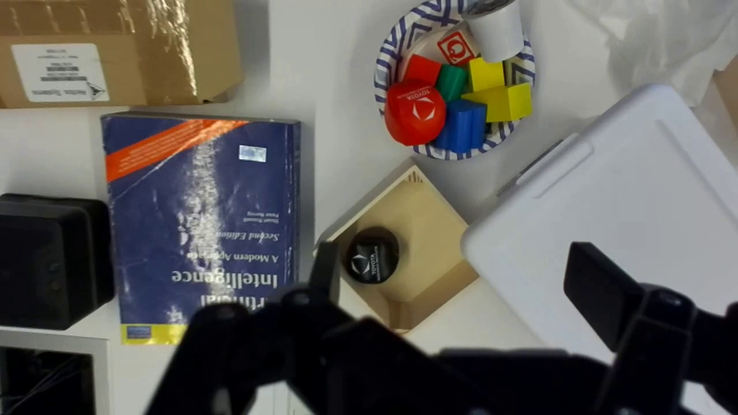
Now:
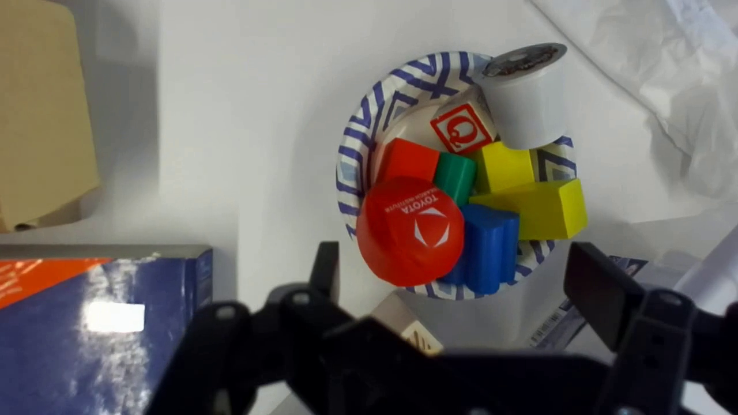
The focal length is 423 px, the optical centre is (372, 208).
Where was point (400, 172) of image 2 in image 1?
[414, 76]
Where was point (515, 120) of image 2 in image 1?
[485, 42]
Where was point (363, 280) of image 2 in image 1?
[390, 147]
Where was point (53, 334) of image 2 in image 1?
[222, 160]
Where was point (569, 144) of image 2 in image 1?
[531, 59]
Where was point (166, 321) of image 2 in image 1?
[277, 158]
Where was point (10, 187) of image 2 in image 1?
[201, 79]
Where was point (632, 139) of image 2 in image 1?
[593, 56]
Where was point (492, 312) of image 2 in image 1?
[475, 172]
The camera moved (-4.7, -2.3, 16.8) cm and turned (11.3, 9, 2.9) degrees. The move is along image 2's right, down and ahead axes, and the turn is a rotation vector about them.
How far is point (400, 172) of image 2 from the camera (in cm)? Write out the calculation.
Match in image 1: (414, 76)
Lens distortion: small
Corrected for the turn = (414, 76) rotated by (-11.3, -9, -2.9) degrees = (342, 163)
Disparity in x = 342 − 400 = -58 px
Pixels from centre = 342 − 372 = -30 px
Depth = (focal length × move right − pixels from centre × move ahead) ÷ disparity = (423 × (-4.7) − (-30) × 16.8) ÷ (-58) = (-1988.1 − (-504)) ÷ (-58) = -1484.1 ÷ (-58) = 25.6 cm
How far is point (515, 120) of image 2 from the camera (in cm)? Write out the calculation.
Match in image 1: (485, 42)
Lens distortion: small
Corrected for the turn = (485, 42) rotated by (-11.3, -9, -2.9) degrees = (406, 132)
Disparity in x = 406 − 515 = -109 px
Pixels from centre = 406 − 372 = 34 px
Depth = (focal length × move right − pixels from centre × move ahead) ÷ disparity = (423 × (-4.7) − 34 × 16.8) ÷ (-109) = (-1988.1 − 571.2) ÷ (-109) = -2559.3 ÷ (-109) = 23.5 cm
